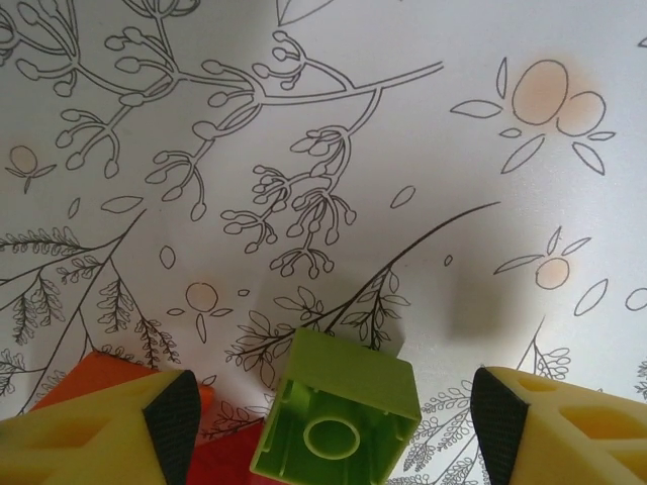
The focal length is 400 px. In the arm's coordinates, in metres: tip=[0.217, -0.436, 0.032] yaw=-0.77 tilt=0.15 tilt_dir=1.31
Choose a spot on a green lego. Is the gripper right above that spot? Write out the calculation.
Green lego: at (342, 423)
Where the gripper would land: (334, 387)
Gap right in the picture ≈ 0.002 m
Gap up in the picture ≈ -0.011 m
Picture right, in the arm's axes = (cos(yaw), sin(yaw)) = (cos(-0.77), sin(-0.77)) = (0.718, -0.696)
Picture up, in the arm's axes = (-sin(yaw), cos(yaw)) = (0.696, 0.718)
Move = gap right × picture right + gap up × picture up = 0.002 × (0.718, -0.696) + (-0.011) × (0.696, 0.718) = (-0.006, -0.009) m
Target = tip + move = (0.217, -0.436) + (-0.006, -0.009) = (0.211, -0.445) m
Distance to move = √((-0.006)² + (-0.009)²) = 0.011 m
Lined up (within 0.02 m)? 0.011 < 0.02, so yes
